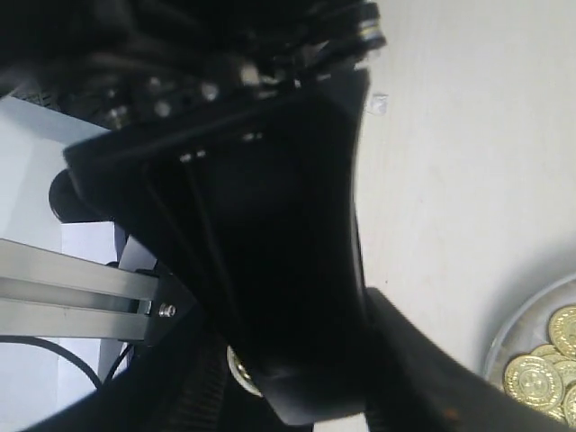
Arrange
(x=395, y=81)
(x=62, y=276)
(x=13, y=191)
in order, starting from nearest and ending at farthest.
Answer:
(x=62, y=276) → (x=395, y=81) → (x=13, y=191)

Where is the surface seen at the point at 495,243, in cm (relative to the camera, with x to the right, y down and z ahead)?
(15.3, 3.3, 32.7)

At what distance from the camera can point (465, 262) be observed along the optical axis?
32.9 cm

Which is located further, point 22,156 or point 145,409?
point 22,156

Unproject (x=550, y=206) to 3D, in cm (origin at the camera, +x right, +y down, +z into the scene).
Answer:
(19.1, 0.6, 32.4)

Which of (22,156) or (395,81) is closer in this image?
(395,81)

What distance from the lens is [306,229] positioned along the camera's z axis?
0.295ft

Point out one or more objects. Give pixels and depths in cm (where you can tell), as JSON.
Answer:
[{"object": "coin", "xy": [238, 371]}, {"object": "aluminium rail", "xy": [72, 289], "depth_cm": 23.0}]

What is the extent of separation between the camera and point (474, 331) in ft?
1.026

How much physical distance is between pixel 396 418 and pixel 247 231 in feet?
0.144

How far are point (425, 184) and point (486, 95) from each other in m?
0.089

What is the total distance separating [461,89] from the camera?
37.1 centimetres

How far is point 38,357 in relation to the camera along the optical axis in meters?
0.418

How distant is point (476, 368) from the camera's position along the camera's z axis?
1.001 feet

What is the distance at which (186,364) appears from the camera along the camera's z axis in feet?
0.264

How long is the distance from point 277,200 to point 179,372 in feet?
0.117

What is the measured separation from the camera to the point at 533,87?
0.353 m

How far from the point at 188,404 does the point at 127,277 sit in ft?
0.663
